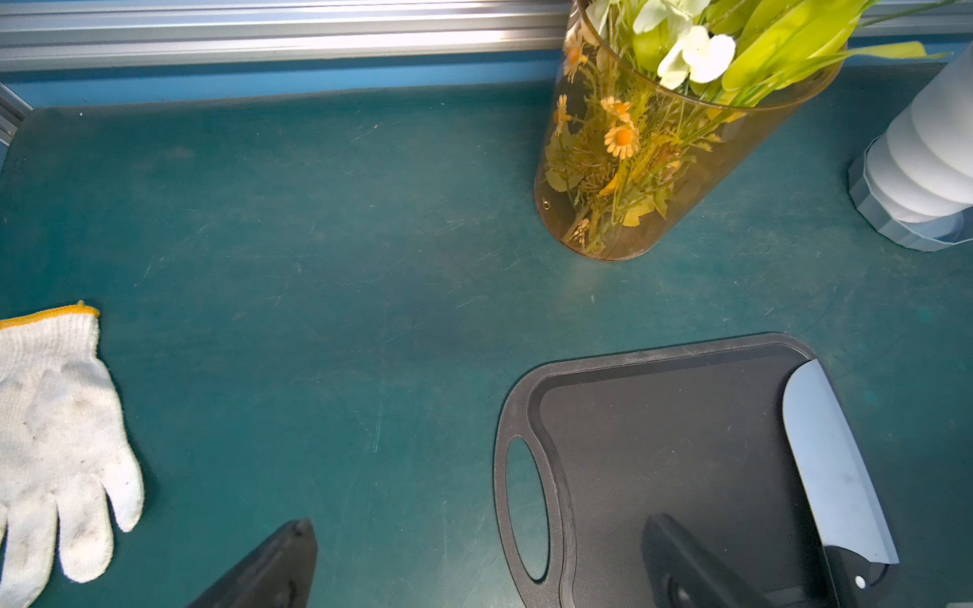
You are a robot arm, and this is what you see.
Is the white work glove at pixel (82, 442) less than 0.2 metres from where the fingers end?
No
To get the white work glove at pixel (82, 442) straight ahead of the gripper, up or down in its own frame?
To aim directly at the white work glove at pixel (82, 442), the end effector must shift, in its own frame, down.
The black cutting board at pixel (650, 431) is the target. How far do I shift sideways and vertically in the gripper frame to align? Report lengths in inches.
The alignment correction needed for the black cutting board at pixel (650, 431) in the end effector's frame is 5.6 inches right and 4.6 inches down.
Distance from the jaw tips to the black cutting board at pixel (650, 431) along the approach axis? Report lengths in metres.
Around 0.152 metres to go.
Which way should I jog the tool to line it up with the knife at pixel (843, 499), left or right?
The knife at pixel (843, 499)? right.
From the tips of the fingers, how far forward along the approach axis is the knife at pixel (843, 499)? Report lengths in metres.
Still 0.120 metres.
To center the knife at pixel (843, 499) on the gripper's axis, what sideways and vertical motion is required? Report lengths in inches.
To center the knife at pixel (843, 499) on the tool axis, the gripper moves 11.5 inches right and 6.0 inches down.
